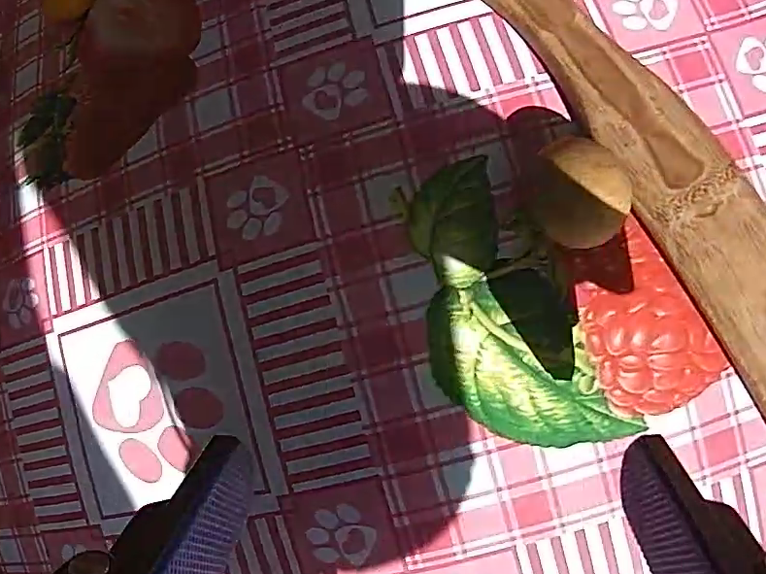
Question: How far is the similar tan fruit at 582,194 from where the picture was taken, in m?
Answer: About 0.135 m from the camera.

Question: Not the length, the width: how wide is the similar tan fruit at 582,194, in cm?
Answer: 2.4 cm

